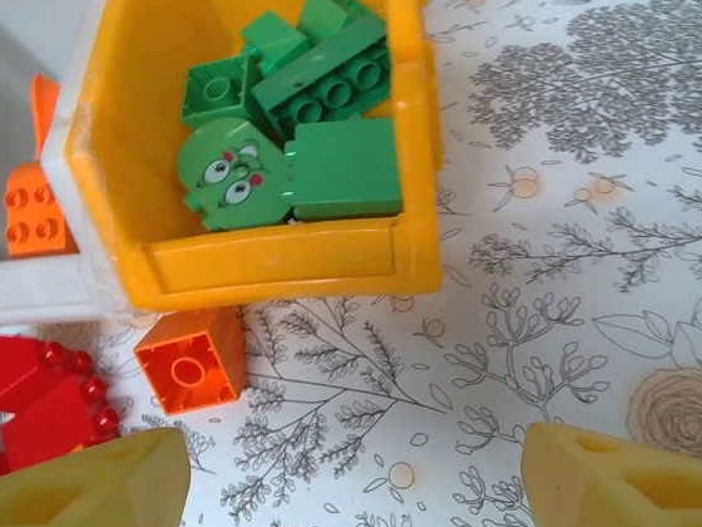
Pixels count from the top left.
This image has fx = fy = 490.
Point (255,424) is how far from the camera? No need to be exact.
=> Point (255,424) sits about 19cm away.
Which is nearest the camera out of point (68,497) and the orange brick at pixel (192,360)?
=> Point (68,497) is closer to the camera.
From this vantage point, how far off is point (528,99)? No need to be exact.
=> Point (528,99) sits about 22cm away.
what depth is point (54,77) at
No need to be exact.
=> 30cm, roughly.
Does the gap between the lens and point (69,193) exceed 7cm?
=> yes
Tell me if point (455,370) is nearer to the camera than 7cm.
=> no
